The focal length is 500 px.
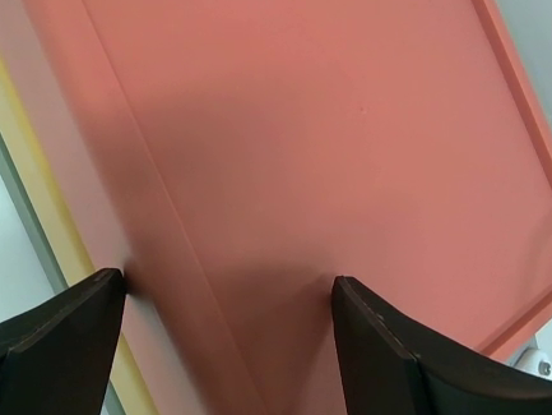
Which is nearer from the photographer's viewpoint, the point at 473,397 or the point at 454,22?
the point at 473,397

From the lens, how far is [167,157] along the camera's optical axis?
5.04 inches

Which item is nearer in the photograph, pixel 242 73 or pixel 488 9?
pixel 242 73

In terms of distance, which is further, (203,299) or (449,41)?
(449,41)

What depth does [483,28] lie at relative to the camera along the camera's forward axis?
0.694 feet

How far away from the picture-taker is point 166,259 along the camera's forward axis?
120 millimetres

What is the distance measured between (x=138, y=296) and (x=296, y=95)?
0.07m

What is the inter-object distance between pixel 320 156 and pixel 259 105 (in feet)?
0.08

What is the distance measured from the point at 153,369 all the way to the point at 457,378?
105 millimetres

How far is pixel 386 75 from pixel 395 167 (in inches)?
1.28

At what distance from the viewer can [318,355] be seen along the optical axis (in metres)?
0.14

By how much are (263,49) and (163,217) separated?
61 mm

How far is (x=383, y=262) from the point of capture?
0.519ft

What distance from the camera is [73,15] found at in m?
0.12

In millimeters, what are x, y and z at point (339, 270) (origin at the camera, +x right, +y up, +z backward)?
(19, -19, -149)

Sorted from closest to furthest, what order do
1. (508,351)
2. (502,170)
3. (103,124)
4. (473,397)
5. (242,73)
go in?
1. (473,397)
2. (103,124)
3. (242,73)
4. (508,351)
5. (502,170)

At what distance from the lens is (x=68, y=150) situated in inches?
5.29

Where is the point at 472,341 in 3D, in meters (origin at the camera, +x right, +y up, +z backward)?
(0.068, -0.047, -0.176)

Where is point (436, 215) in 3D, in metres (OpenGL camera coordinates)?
(0.055, -0.003, -0.175)

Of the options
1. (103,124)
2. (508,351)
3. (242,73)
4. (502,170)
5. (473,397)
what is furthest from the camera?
(502,170)

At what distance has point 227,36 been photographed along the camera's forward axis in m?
0.14

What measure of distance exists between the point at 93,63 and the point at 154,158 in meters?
0.03

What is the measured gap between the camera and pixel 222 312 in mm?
127
